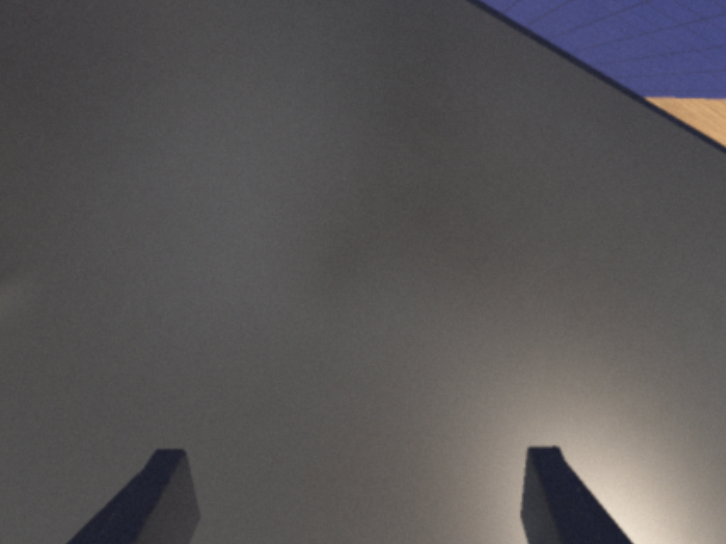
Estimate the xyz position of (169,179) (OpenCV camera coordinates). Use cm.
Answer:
(-5.6, -2.7, 15.6)

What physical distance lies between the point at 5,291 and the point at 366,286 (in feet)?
0.384

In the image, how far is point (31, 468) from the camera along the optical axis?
0.197 metres

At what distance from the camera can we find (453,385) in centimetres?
16.9

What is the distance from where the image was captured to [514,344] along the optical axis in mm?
163

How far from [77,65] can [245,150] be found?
4.9cm

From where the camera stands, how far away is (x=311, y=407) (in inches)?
6.97

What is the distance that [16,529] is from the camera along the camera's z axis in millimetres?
208

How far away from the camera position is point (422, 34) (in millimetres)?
138

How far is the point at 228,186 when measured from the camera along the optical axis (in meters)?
0.155

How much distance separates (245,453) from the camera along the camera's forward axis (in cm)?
18.6

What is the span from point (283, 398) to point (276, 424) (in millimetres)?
11

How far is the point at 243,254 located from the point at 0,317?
0.286ft

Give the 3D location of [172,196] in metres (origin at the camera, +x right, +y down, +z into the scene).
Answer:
(-0.056, -0.022, 0.158)

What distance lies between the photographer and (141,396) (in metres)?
0.182

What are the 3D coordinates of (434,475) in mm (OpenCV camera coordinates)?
(26, 73, 182)
